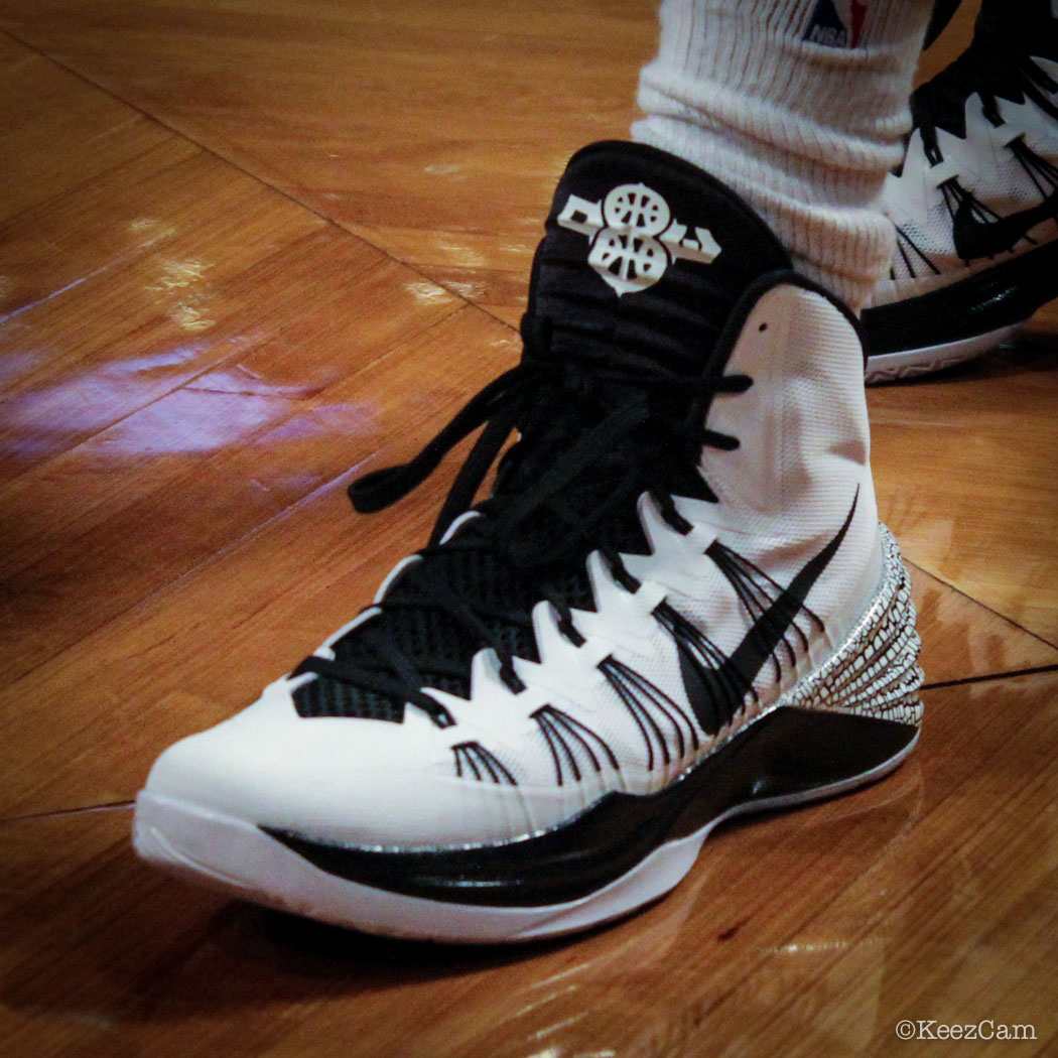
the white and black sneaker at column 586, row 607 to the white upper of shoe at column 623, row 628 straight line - 0.6 inches
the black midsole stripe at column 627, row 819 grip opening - 1.0 inches
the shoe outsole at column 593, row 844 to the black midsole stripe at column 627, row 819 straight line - 0.6 inches
